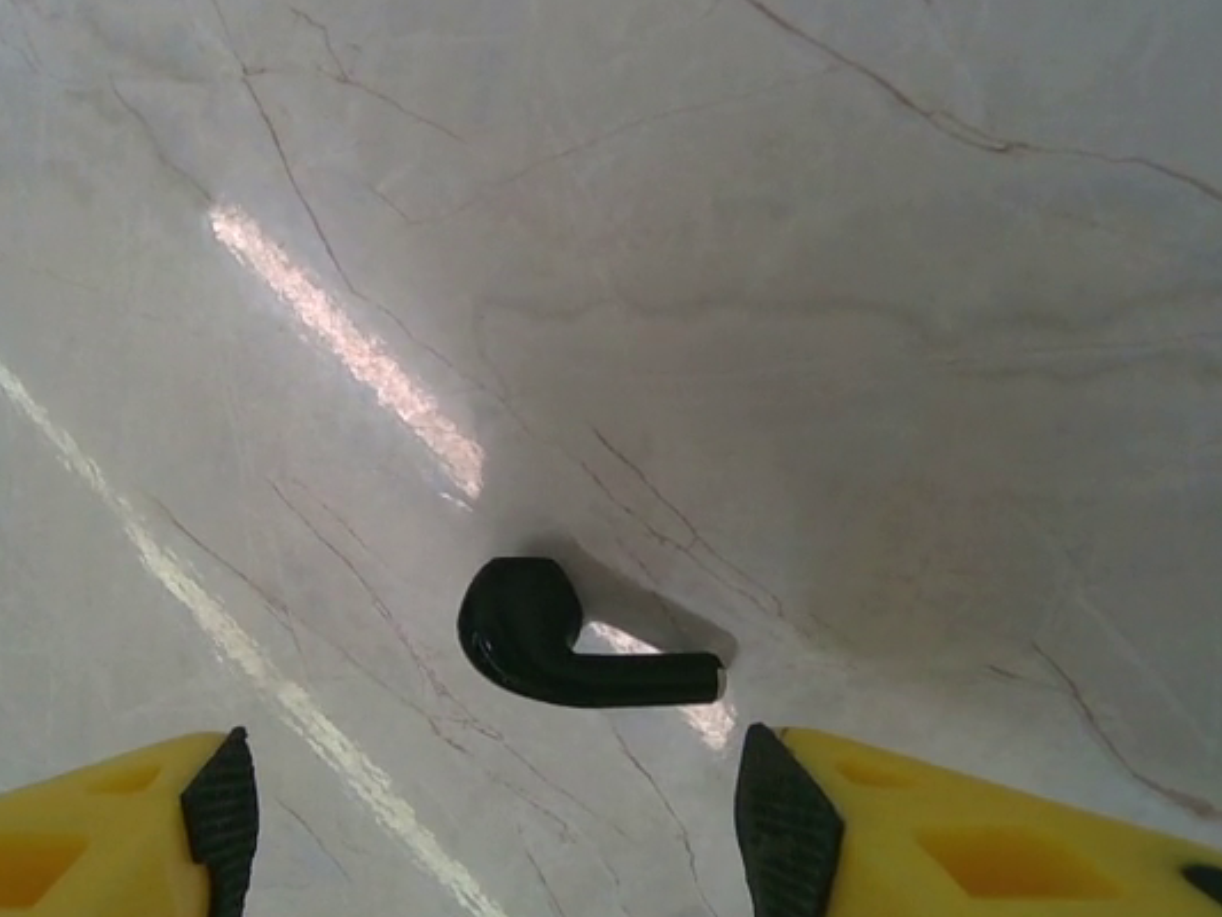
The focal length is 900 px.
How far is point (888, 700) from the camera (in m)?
0.105
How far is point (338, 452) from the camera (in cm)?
12.4
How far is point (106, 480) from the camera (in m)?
0.141
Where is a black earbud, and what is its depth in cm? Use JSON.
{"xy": [523, 608], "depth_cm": 11.0}
